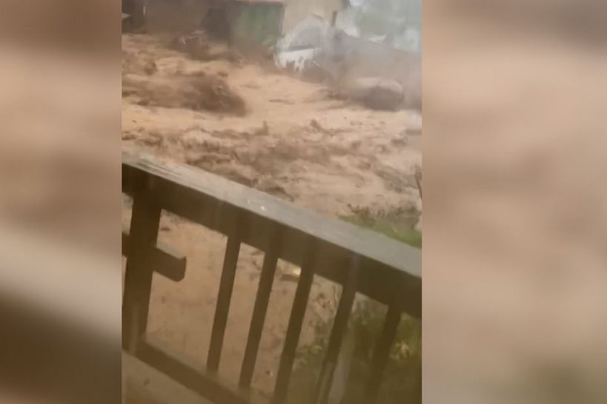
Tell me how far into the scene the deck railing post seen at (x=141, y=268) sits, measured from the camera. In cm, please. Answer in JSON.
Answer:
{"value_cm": 382.5}
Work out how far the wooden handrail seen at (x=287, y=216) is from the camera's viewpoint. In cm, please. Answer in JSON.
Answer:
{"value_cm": 396.8}
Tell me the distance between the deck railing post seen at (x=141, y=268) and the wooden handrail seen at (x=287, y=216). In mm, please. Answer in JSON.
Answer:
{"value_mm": 748}
